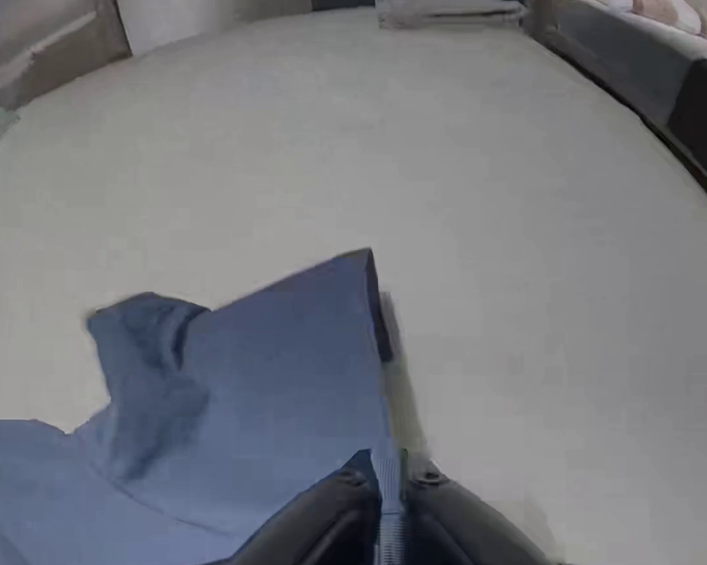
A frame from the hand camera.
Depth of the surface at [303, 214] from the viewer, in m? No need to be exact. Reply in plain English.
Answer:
The range from the camera to the surface at [303, 214] is 0.27m.
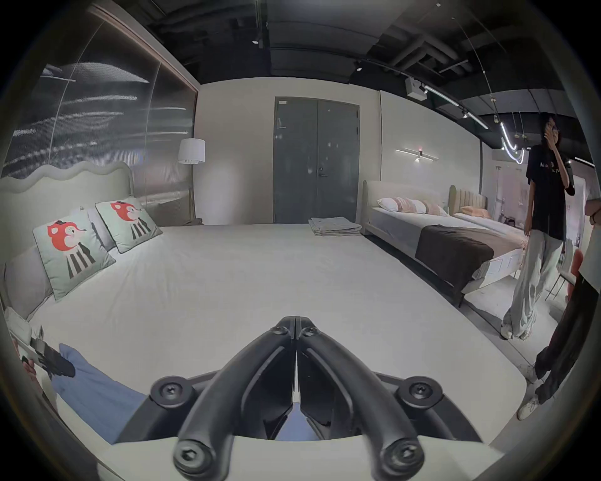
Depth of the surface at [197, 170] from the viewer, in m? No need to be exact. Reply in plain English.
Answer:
The range from the camera to the surface at [197, 170] is 2.48m.
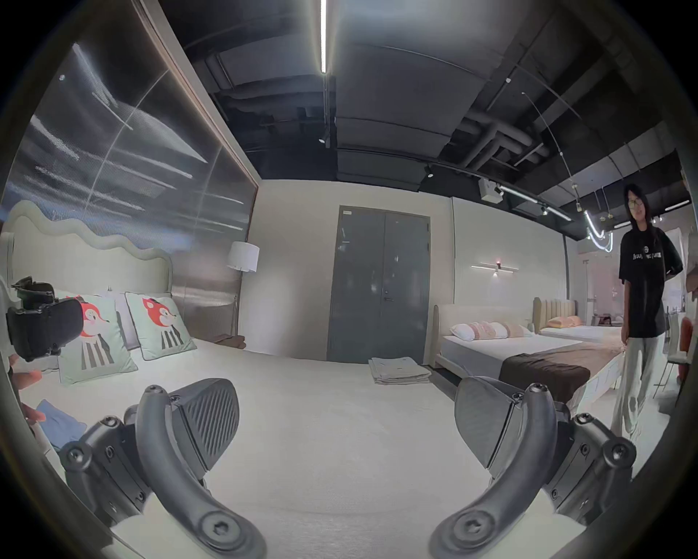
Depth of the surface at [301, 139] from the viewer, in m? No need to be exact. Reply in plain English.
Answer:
The range from the camera to the surface at [301, 139] is 3.14m.
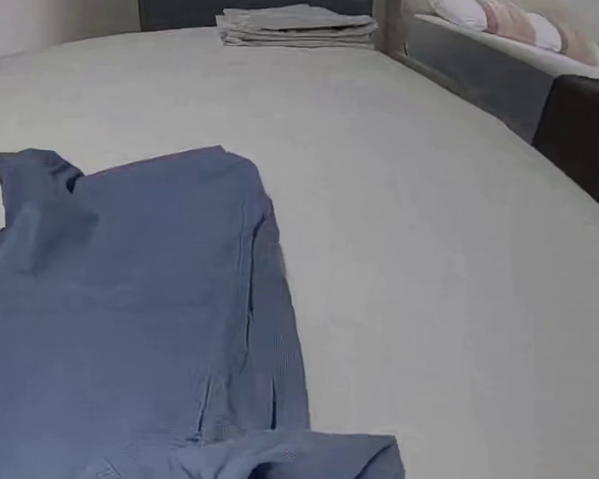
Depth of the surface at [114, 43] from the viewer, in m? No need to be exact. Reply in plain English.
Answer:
The range from the camera to the surface at [114, 43] is 0.83m.
